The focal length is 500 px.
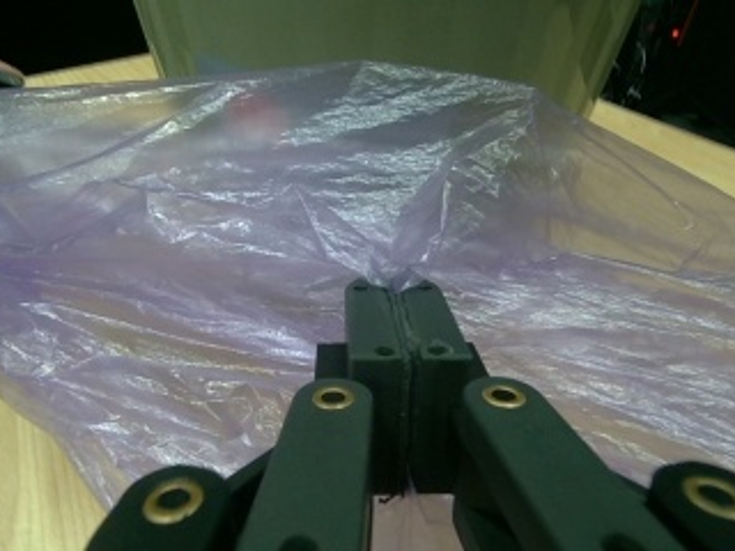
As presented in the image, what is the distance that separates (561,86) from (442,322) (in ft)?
0.639

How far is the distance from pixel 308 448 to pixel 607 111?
1.461 ft

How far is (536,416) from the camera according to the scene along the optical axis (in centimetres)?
6.6

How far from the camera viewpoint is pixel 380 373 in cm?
7.7

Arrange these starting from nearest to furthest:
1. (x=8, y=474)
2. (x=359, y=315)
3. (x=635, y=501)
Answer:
(x=635, y=501), (x=359, y=315), (x=8, y=474)

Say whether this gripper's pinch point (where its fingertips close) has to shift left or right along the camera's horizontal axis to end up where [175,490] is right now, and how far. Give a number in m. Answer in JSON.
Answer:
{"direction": "left", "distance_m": 0.026}

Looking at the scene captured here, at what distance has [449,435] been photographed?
7.8 centimetres

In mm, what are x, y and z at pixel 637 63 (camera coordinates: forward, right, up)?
(1661, 880, 695)

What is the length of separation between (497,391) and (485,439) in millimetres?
10

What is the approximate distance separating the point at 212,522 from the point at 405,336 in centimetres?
4.4

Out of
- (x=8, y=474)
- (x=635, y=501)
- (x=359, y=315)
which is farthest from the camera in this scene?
(x=8, y=474)

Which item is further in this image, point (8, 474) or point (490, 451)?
point (8, 474)

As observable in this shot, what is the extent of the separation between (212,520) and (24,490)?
0.163 meters

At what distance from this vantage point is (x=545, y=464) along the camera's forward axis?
58mm

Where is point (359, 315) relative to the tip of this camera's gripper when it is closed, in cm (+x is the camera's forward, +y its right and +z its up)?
(-2.1, -0.5, -0.1)

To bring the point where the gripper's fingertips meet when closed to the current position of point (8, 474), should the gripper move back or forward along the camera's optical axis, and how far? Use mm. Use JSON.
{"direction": "forward", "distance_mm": 59}

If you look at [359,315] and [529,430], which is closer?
[529,430]

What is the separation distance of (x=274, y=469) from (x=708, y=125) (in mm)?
2127

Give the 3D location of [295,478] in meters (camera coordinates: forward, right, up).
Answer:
(0.055, -0.008, -0.023)

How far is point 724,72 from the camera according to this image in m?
1.607

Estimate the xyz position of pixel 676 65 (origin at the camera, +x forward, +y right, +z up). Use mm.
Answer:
(1778, 1075, 734)

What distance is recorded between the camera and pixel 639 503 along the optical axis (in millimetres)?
52

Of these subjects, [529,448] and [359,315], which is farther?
[359,315]

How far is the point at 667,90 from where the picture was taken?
1824mm

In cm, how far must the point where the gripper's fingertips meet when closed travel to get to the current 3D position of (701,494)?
6.8

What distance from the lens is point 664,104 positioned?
185.6 cm

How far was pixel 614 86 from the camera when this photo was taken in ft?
5.358
